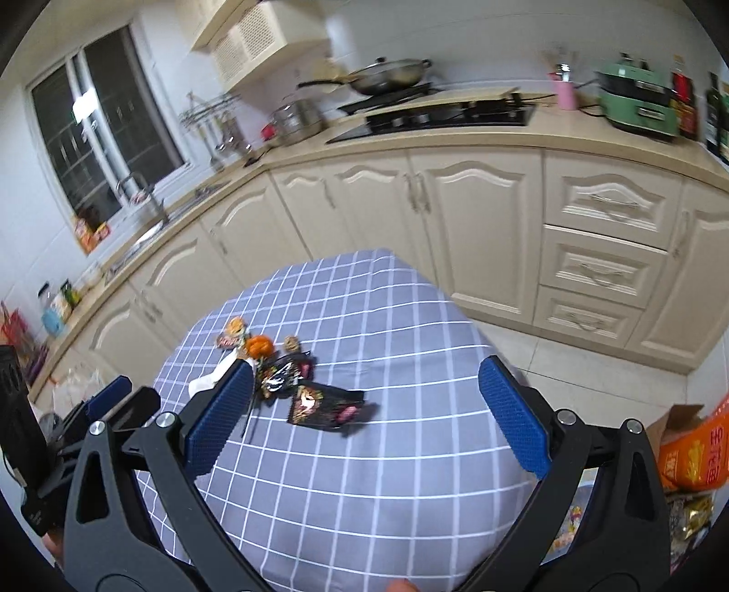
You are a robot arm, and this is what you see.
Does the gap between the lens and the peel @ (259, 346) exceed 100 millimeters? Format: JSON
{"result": true}
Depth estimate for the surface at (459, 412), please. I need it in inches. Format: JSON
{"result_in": 9.0}
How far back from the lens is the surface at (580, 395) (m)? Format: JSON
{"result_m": 0.724}
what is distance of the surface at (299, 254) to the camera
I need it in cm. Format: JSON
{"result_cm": 155.2}
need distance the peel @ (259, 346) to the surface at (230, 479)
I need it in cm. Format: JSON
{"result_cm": 17.7}
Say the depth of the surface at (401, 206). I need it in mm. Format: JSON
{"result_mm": 955}
